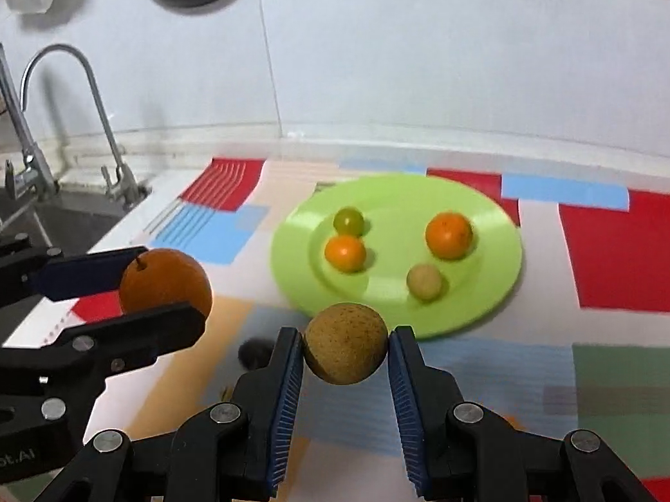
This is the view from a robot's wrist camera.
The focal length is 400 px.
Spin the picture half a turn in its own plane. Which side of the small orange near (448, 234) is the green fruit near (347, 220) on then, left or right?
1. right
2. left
1
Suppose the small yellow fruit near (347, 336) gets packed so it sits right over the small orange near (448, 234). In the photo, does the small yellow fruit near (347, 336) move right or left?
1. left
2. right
2
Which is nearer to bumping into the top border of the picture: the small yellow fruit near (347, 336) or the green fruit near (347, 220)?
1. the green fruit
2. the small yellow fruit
1
